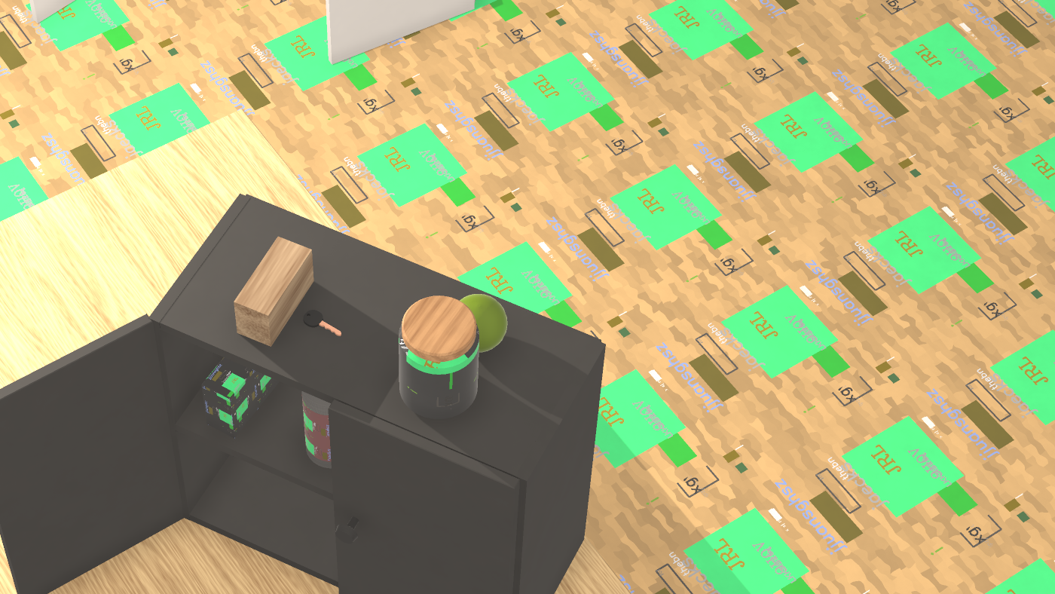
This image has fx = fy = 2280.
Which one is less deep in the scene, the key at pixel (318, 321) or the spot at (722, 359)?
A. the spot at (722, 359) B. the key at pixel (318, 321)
B.
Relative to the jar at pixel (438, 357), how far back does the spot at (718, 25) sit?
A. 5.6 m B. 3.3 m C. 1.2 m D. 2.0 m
D.
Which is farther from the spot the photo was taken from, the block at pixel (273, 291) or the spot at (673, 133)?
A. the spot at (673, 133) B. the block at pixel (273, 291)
A.
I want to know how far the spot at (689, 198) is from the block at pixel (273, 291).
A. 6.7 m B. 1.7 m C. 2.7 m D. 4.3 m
B.
